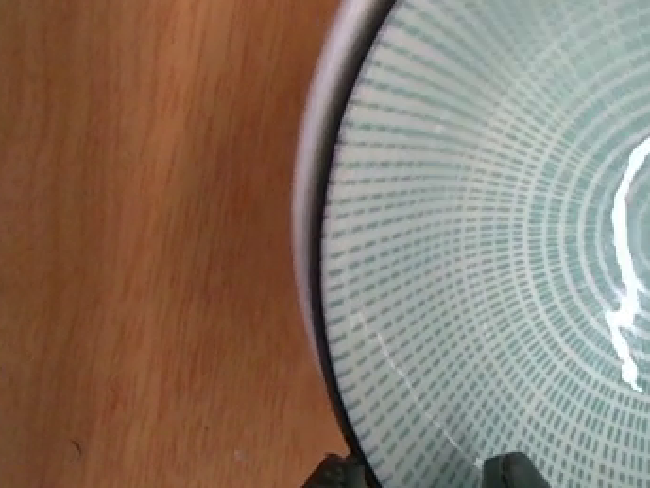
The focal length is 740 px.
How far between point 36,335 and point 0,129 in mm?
48

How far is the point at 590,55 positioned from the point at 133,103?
0.10m

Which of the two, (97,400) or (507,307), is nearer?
(507,307)

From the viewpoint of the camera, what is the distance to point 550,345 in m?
0.12

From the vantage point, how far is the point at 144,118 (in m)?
0.17

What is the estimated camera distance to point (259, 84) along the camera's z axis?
168mm

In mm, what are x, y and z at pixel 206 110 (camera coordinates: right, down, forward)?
(-26, -30, 171)

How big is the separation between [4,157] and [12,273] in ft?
0.09

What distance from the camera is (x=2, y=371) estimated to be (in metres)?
0.18

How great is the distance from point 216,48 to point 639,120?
0.309 feet

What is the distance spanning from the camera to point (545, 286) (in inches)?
4.92

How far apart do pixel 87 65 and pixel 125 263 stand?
0.05m

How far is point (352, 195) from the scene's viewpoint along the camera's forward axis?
3.54 inches

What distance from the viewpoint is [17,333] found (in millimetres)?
184

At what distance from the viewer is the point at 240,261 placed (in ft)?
0.57

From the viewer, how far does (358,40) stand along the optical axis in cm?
8.0

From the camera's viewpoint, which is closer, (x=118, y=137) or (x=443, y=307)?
(x=443, y=307)

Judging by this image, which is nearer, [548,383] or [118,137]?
[548,383]

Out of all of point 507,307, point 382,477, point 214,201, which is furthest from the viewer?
point 214,201

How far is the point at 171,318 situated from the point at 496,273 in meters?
0.09

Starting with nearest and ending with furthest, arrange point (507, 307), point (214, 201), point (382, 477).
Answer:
point (382, 477) → point (507, 307) → point (214, 201)

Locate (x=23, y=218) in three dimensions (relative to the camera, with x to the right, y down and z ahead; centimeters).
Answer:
(-6.9, -0.6, 18.0)

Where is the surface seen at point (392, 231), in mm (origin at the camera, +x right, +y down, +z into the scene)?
(9, -2, 100)
